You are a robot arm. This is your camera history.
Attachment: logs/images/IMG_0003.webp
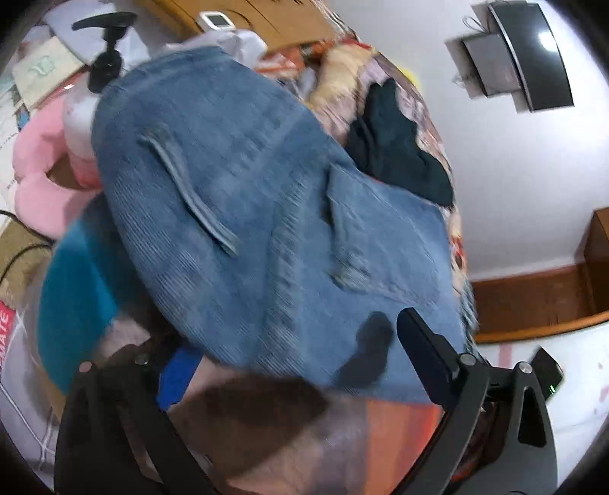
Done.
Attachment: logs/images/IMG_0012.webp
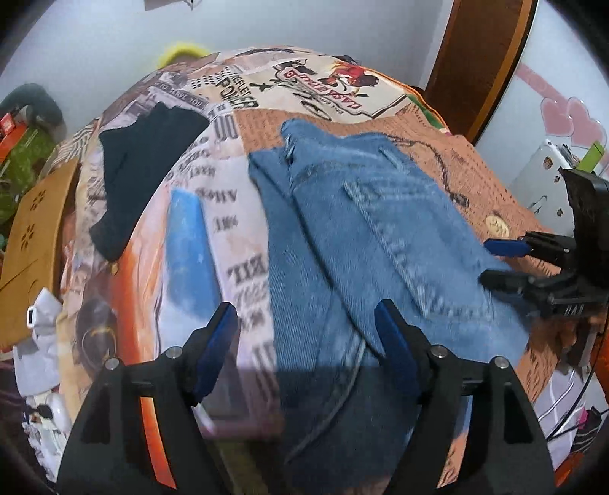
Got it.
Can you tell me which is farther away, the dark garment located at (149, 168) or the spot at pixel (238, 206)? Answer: The dark garment located at (149, 168).
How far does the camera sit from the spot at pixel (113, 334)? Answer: 17.8 cm.
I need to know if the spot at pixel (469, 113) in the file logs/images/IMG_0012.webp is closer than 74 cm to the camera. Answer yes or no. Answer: No.
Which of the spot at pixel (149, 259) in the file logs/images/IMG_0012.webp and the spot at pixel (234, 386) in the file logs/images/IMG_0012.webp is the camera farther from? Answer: The spot at pixel (149, 259) in the file logs/images/IMG_0012.webp.
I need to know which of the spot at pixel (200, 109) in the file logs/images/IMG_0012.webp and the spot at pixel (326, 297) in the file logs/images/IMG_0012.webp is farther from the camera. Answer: The spot at pixel (200, 109) in the file logs/images/IMG_0012.webp.
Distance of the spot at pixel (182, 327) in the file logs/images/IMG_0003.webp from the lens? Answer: 6.4 cm.
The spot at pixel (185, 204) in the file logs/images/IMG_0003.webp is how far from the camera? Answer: 7.4 cm.
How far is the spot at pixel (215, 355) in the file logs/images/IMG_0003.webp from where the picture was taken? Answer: 6.8 cm.
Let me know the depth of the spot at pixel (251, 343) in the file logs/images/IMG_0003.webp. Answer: 7.4 cm.
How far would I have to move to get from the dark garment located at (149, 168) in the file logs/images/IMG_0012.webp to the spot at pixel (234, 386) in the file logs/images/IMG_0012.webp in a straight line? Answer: 30.0 cm.
